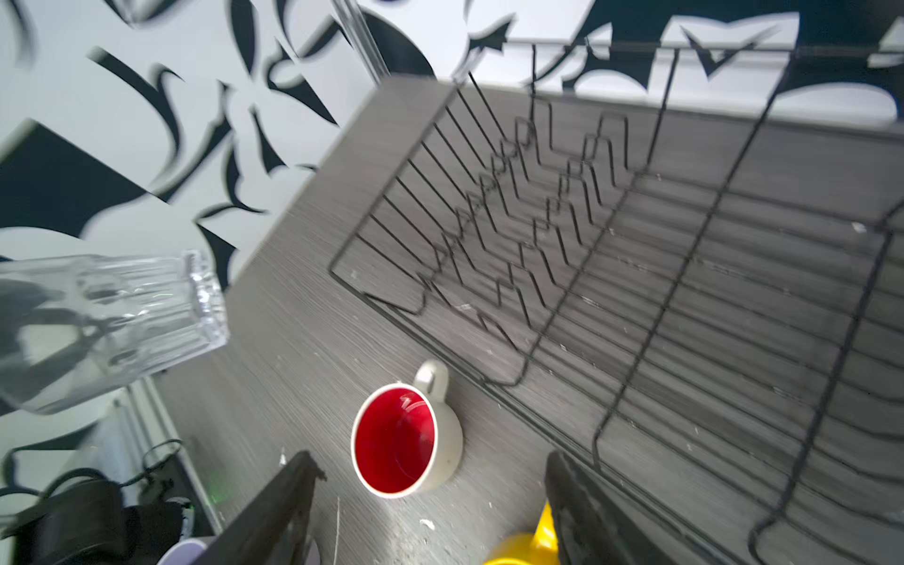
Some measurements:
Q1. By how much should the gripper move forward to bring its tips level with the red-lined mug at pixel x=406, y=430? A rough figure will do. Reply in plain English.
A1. Counting only the direction the gripper points, the red-lined mug at pixel x=406, y=430 is ahead of the jaw tips by 18 cm.

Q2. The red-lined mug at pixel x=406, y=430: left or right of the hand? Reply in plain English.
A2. For alignment with the red-lined mug at pixel x=406, y=430, the direction of travel is left.

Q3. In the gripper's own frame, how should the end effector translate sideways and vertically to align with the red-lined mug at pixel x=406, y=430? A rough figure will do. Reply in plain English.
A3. To center the red-lined mug at pixel x=406, y=430 on the tool axis, the gripper moves 2 cm left and 20 cm down.

